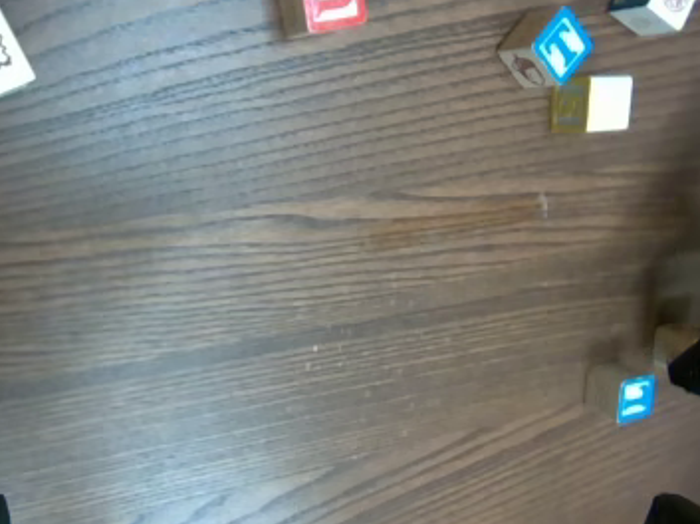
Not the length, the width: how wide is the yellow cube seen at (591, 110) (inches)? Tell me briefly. Approximately 1.2 inches.
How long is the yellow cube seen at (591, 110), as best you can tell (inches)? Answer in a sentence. It's 1.7 inches long.
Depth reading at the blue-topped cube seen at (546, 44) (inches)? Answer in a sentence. The camera is 13.3 inches from the blue-topped cube seen at (546, 44).
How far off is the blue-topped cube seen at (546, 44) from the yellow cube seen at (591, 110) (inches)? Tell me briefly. Looks like 1.9 inches.
